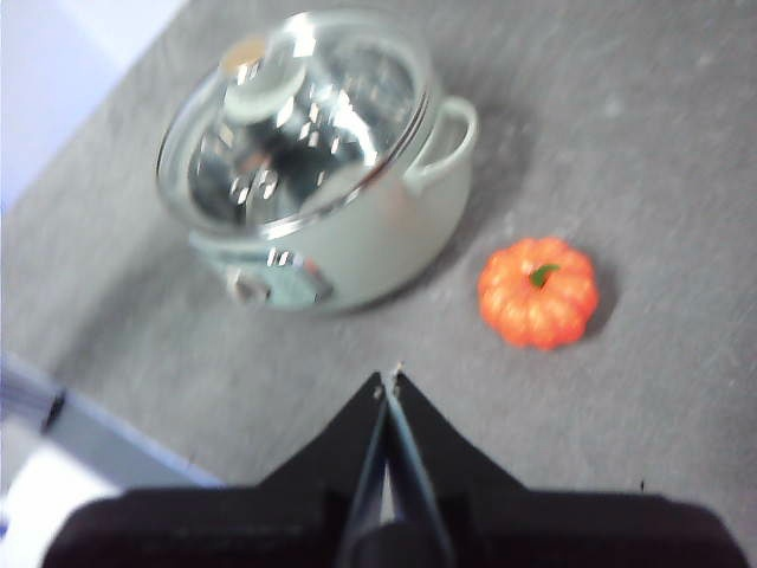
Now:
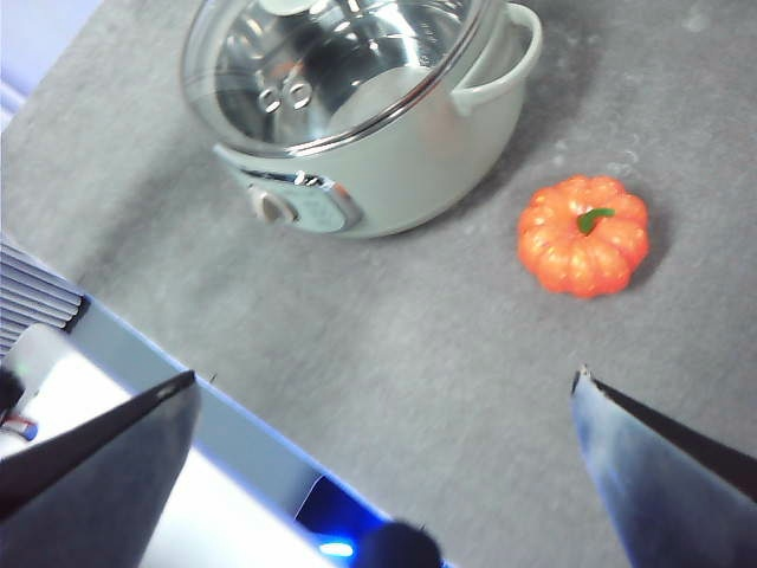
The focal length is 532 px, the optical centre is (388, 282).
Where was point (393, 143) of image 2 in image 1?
[357, 217]
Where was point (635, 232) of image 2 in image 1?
[583, 283]
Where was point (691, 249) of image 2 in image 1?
[636, 297]
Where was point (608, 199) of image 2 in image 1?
[555, 256]
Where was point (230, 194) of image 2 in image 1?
[204, 281]
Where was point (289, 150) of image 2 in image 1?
[260, 229]
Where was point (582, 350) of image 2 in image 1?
[551, 398]
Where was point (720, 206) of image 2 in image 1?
[657, 258]
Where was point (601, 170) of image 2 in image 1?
[548, 236]
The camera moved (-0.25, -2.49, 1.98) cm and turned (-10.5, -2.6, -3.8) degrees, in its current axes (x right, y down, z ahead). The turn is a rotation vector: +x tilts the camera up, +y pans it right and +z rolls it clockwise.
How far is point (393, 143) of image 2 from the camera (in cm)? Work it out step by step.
Same point in image 1: (357, 217)
Lens distortion: small
Corrected for the turn = (357, 217) rotated by (10.5, 2.6, 3.8) degrees = (388, 114)
Disparity in y = 114 - 143 = -29 px
Pixels from centre = 114 - 282 = -168 px
Depth = (focal length * move down - pixels from centre * move ahead) / disparity = (532 * (-2.49) - (-168) * 1.98) / (-29) = (-1324.68 - (-332.64)) / (-29) = -992.04 / (-29) = 34.2 cm
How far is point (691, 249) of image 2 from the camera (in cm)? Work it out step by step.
Same point in image 1: (636, 297)
Lens distortion: small
Corrected for the turn = (636, 297) rotated by (10.5, 2.6, 3.8) degrees = (670, 216)
Disparity in y = 216 - 249 = -33 px
Pixels from centre = 216 - 282 = -66 px
Depth = (focal length * move down - pixels from centre * move ahead) / disparity = (532 * (-2.49) - (-66) * 1.98) / (-33) = (-1324.68 - (-130.68)) / (-33) = -1194 / (-33) = 36.2 cm
